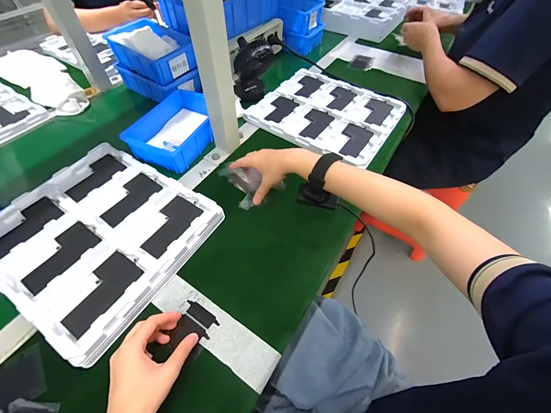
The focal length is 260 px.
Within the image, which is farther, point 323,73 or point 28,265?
point 323,73

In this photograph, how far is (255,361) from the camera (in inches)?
13.08

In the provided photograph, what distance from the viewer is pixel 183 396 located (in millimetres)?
305

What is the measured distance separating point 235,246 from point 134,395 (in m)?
0.223

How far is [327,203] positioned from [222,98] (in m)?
0.263

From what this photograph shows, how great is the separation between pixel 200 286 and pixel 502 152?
0.841m

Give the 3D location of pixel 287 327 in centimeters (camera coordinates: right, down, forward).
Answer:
(1.7, 17.0, 35.7)

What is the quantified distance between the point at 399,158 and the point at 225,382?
2.396ft

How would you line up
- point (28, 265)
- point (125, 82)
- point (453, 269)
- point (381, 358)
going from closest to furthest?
point (453, 269)
point (28, 265)
point (381, 358)
point (125, 82)

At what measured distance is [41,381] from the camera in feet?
1.049

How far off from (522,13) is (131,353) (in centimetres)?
85.0

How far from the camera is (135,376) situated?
0.900ft

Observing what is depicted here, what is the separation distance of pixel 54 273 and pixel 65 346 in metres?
0.117

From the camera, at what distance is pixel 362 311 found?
1.045 m

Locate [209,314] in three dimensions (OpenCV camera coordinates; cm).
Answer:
(-9.5, 15.5, 36.4)

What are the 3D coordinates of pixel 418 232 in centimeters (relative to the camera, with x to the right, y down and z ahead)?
(18.1, 3.3, 32.2)

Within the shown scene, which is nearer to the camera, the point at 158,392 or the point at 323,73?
the point at 158,392

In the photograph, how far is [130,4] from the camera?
33.13 inches

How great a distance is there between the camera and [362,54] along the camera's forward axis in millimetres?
837

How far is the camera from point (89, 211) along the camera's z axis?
0.433 meters

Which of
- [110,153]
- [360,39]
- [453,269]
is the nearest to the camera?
[453,269]

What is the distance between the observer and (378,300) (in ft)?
3.340

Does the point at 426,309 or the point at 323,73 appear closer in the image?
the point at 323,73
